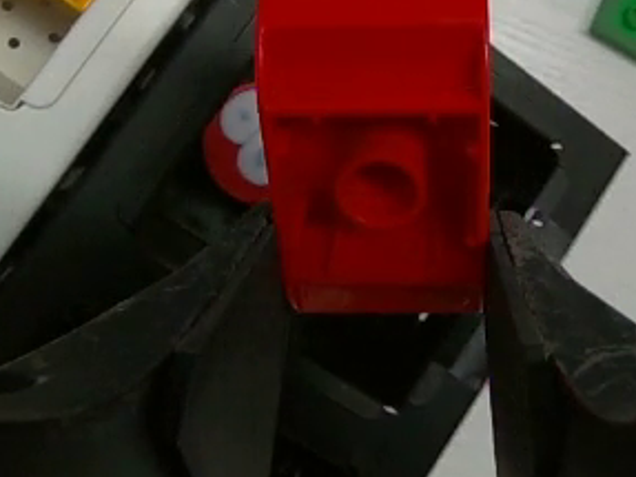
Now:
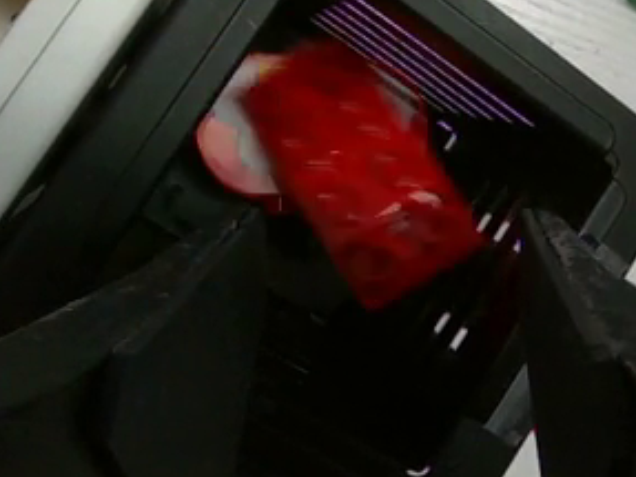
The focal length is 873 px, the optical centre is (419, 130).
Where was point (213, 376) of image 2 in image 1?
on the gripper
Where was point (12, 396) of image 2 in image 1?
on the gripper
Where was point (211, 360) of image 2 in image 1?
on the gripper
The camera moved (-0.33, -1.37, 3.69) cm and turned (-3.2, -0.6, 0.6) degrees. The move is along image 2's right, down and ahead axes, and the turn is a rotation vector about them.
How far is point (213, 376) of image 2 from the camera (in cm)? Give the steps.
Same point in image 1: it moves with the camera, so can't triangulate
Depth ~ 11.6 cm
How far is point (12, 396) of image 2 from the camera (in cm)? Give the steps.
Same point in image 1: it moves with the camera, so can't triangulate
Depth ~ 6.9 cm
